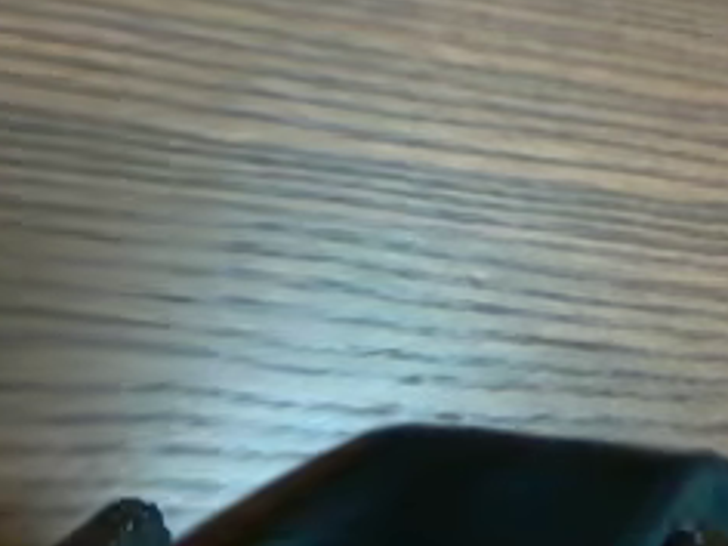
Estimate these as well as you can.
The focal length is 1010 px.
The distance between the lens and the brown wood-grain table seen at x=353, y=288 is 15.3 cm.
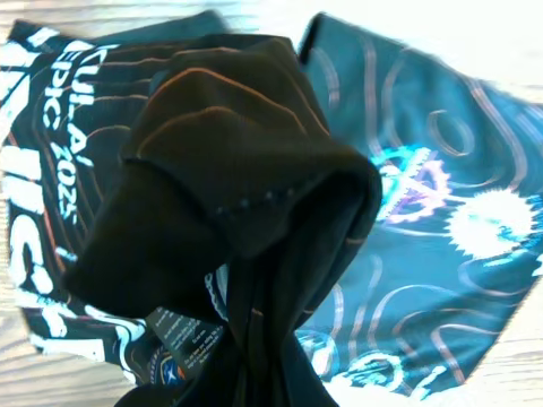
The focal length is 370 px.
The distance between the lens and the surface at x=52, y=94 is 17.5 cm.
